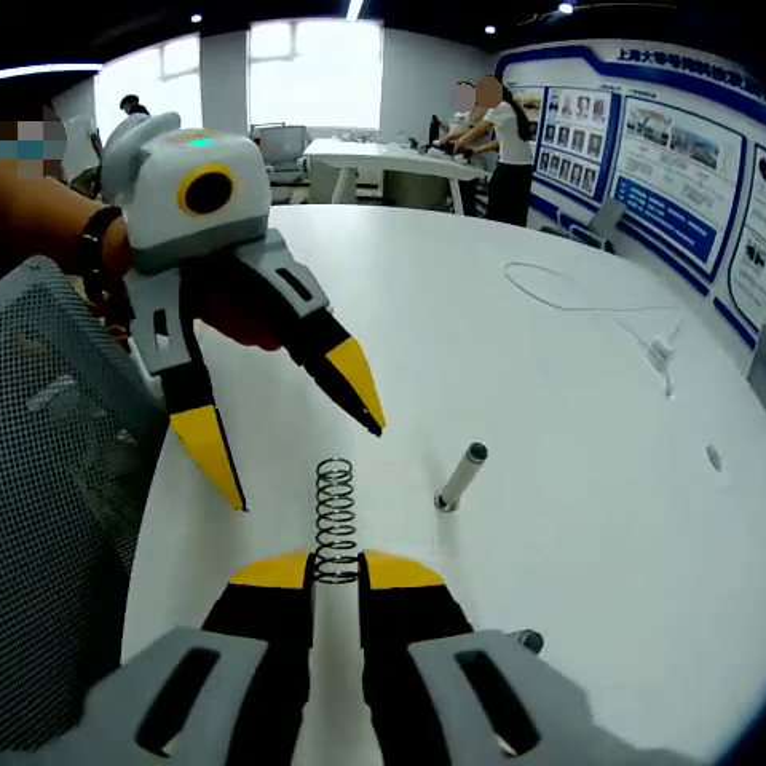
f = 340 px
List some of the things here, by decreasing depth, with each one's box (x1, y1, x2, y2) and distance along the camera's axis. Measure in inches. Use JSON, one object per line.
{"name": "gray office chair", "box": [251, 124, 310, 204], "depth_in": 100.0}
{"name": "white desk", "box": [303, 139, 487, 215], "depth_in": 65.0}
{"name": "small white object", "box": [434, 442, 488, 512], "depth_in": 7.5}

